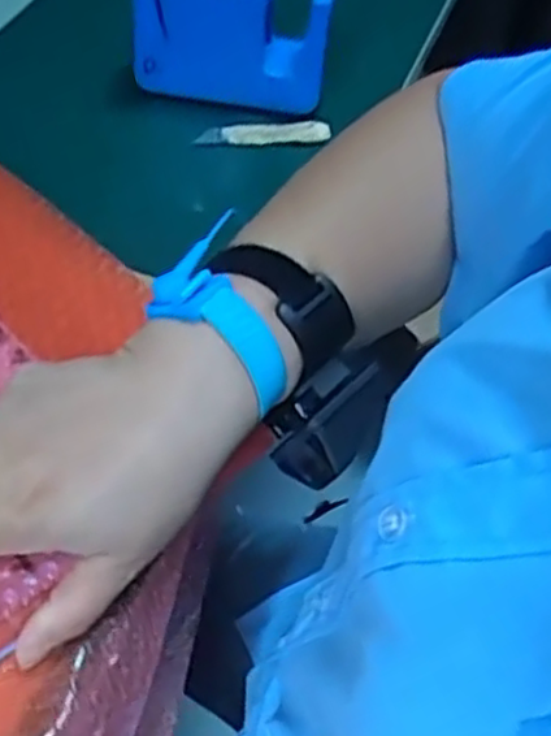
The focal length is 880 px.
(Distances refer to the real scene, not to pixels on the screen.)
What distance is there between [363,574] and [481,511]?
0.05 meters

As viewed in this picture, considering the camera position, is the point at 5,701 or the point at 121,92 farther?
the point at 121,92

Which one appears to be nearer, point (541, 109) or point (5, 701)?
point (5, 701)

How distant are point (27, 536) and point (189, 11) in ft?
1.35

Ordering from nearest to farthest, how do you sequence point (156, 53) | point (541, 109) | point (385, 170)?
point (541, 109) < point (385, 170) < point (156, 53)

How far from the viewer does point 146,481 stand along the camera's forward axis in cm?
33.6

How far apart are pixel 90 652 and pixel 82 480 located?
77 millimetres

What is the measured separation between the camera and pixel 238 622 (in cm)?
63.0

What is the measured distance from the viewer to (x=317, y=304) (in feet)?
1.25

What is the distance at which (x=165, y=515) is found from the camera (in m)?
0.34

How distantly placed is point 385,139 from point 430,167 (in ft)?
0.10

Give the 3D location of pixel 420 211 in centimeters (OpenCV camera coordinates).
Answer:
(6.8, -7.3, 43.3)

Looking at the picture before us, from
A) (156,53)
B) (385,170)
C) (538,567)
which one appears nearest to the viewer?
(538,567)

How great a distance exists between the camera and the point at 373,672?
0.26 metres

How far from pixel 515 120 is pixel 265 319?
14.2 centimetres

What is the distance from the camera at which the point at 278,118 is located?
62.1cm

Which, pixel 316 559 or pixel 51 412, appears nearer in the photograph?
pixel 51 412

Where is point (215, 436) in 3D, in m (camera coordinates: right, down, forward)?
(-0.024, 0.028, 0.352)

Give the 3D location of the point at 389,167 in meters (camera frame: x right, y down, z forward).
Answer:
(0.052, -0.093, 0.432)

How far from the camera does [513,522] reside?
256mm

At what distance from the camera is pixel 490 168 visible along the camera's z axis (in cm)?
41.0

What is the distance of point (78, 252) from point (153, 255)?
0.14 m

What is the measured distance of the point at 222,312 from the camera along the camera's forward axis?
360 mm
